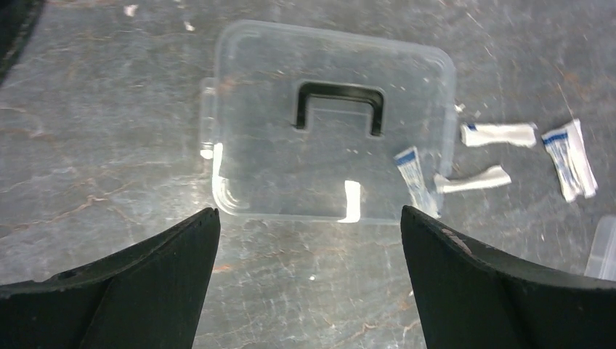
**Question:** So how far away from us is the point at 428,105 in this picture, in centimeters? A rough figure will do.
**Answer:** 31

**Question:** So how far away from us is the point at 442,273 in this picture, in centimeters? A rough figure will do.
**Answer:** 10

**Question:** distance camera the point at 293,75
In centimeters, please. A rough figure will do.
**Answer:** 29

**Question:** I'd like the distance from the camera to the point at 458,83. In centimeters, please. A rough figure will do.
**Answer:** 32

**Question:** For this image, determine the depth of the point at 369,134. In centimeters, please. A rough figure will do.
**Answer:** 29

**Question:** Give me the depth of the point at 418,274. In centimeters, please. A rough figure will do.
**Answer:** 13

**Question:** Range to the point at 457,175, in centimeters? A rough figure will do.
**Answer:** 33

